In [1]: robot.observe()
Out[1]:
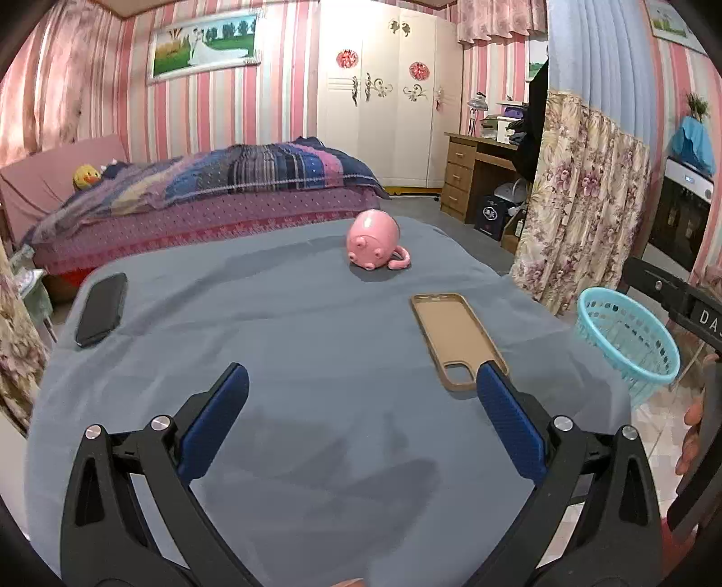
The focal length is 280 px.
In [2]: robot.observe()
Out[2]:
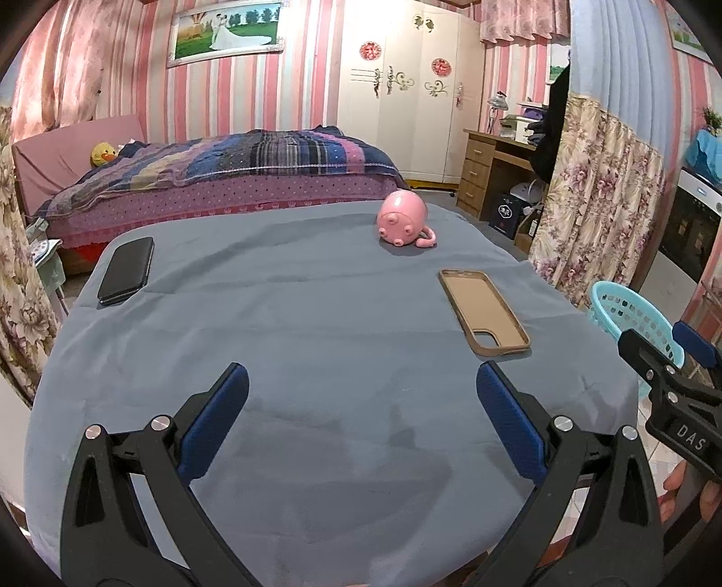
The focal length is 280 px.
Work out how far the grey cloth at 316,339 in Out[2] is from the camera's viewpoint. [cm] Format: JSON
{"result_cm": 25.7}
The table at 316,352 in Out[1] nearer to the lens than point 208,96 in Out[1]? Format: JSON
{"result": true}
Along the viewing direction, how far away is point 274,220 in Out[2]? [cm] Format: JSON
{"result_cm": 46.2}
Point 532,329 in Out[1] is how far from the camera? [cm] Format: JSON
{"result_cm": 31.2}
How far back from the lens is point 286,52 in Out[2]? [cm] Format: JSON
{"result_cm": 212.9}
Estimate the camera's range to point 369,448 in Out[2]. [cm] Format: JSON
{"result_cm": 17.3}
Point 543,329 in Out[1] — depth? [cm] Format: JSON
{"result_cm": 31.1}
